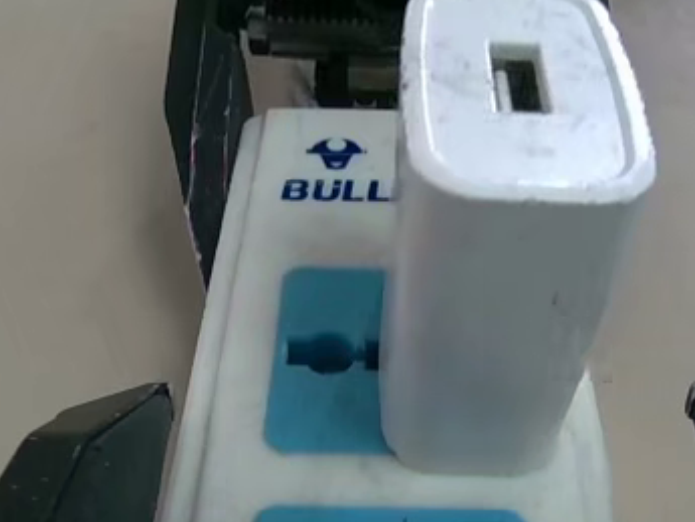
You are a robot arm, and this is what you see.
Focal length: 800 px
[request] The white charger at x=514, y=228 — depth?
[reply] 7.7cm
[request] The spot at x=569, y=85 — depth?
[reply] 8.6cm
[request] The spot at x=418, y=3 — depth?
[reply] 9.8cm
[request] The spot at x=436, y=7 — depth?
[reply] 9.7cm
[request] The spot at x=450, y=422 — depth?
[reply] 9.5cm
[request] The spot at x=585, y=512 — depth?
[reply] 9.7cm
